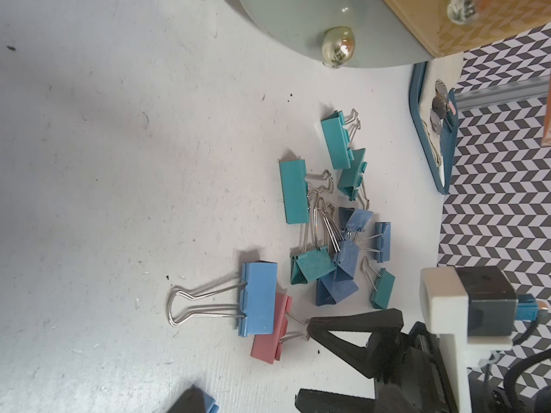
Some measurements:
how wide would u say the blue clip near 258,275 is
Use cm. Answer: around 2.8 cm
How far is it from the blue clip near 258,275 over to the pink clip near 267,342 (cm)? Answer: around 5.5 cm
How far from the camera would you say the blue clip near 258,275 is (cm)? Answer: around 22.3 cm
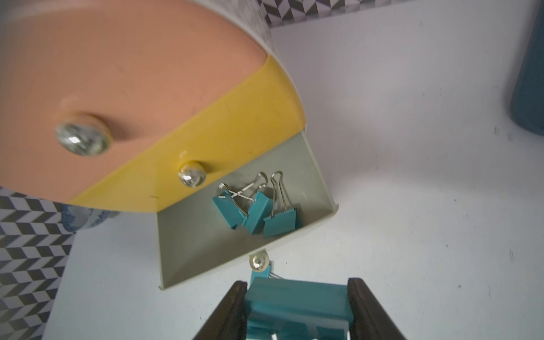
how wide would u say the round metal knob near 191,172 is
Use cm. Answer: around 2.0 cm
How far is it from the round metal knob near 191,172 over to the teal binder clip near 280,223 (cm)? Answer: around 11.2 cm
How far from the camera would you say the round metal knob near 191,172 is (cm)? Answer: around 16.1 cm
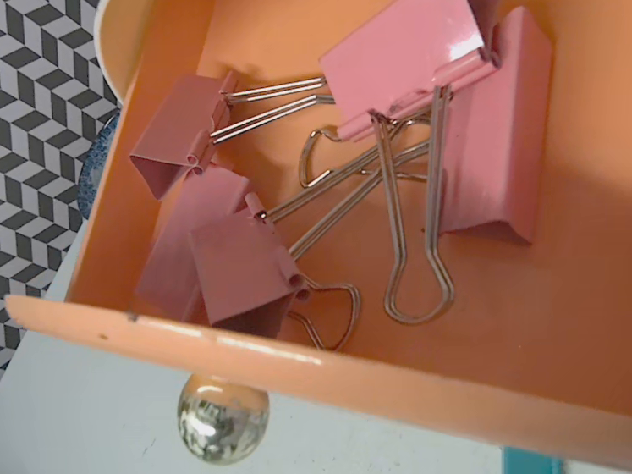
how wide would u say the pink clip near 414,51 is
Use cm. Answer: around 2.6 cm
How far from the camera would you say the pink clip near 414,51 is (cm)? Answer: around 15.0 cm
